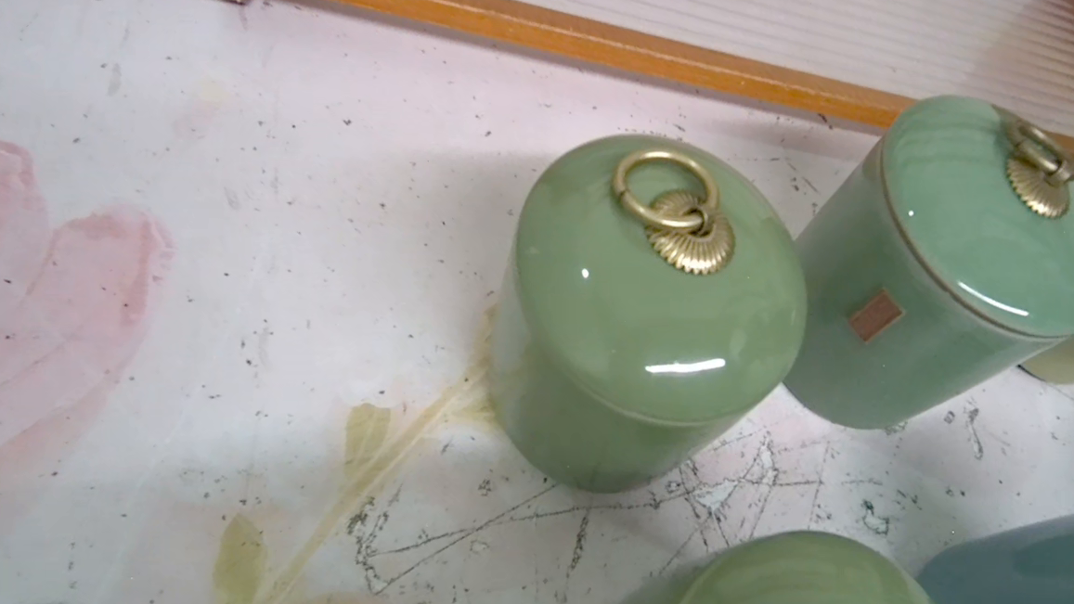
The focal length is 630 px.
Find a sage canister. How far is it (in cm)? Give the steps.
Location: (649, 323)
Edges: (504, 285), (795, 355)
Size in the image = √((795 − 504)² + (355 − 285)²) = 299 px
Actual size ≈ 7.0 cm
Depth = focal length × actual size ÷ size in the image = 630 × 7.0 ÷ 299 = 14.7 cm
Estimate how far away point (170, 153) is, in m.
0.206
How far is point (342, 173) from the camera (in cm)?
22.1
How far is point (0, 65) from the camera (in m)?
0.201
